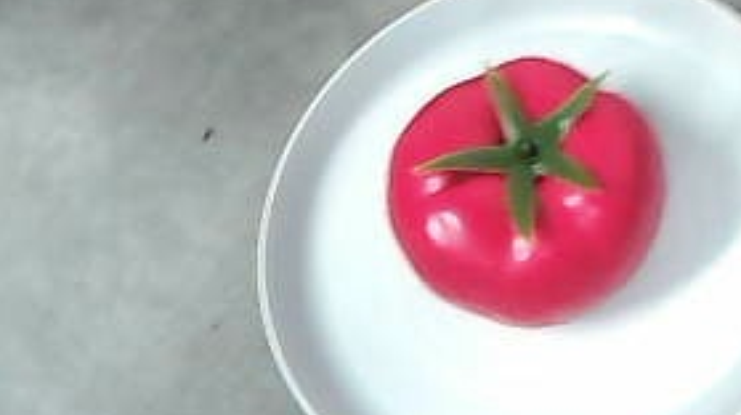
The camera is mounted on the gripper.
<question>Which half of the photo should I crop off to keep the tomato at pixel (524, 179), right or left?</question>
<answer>Left.</answer>
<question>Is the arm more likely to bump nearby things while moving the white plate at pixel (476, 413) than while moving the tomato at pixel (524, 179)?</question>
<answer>Yes.</answer>
